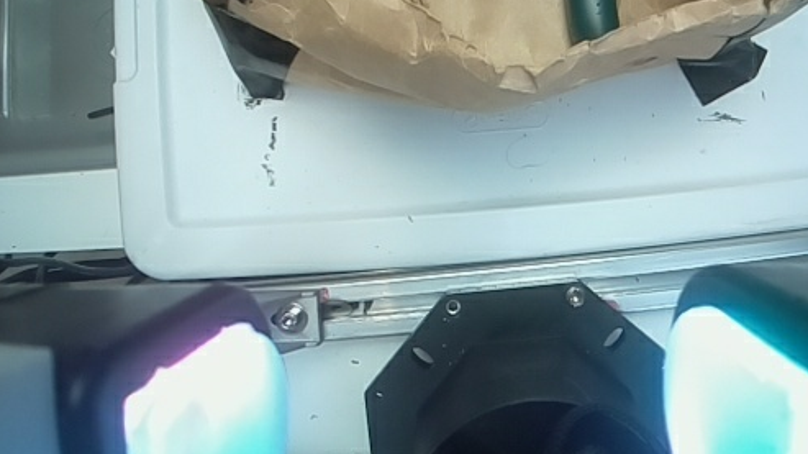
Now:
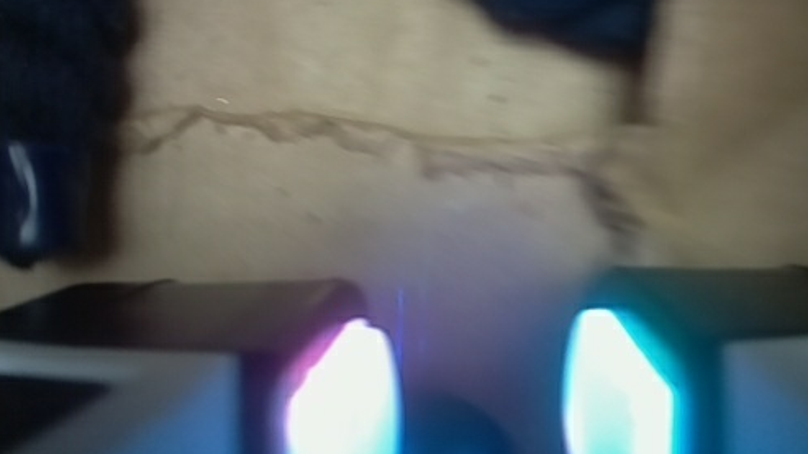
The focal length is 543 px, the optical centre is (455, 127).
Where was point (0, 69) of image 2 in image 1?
out of view
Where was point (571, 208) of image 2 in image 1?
out of view
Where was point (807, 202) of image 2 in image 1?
out of view
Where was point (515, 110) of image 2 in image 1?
out of view
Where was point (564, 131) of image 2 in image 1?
out of view
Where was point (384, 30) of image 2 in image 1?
out of view
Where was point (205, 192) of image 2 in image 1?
out of view
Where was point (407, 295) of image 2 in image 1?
out of view
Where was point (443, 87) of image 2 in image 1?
out of view
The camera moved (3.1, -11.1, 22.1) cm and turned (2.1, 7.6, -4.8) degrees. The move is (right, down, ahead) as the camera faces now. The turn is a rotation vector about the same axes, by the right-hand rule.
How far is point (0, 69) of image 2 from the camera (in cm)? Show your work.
Same point in image 1: out of view, so can't triangulate
Estimated depth ≈ 6.3 cm
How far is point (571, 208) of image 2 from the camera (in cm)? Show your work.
Same point in image 1: out of view, so can't triangulate
Estimated depth ≈ 8.2 cm
